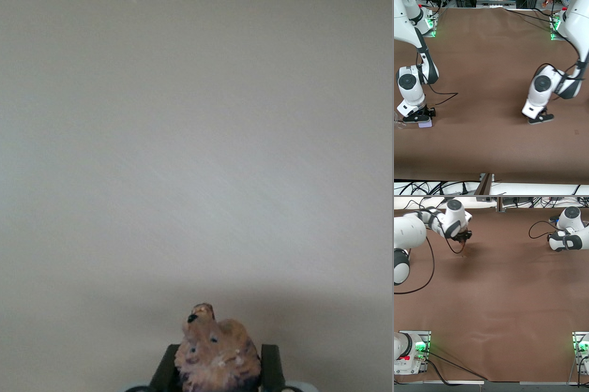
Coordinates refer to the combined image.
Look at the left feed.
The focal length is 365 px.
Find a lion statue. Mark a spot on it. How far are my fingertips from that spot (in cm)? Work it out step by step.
Where the fingertips would meet: pixel (222, 366), depth ≈ 16.4 cm
Lion statue: pixel (217, 360), depth ≈ 13.2 cm
Ahead = object depth - fingertip depth = 13.2 - 16.4 = -3.2 cm
Right of the fingertips ≈ 0.0 cm
Down from the fingertips ≈ -1.4 cm
Distance = sqrt(ahead^2 + right^2 + down^2) = sqrt((-3.2)^2 + 0.0^2 + (-1.4)^2) = 3.5 cm
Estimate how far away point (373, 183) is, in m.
0.228
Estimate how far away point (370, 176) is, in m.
0.228
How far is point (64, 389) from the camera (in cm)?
23.2
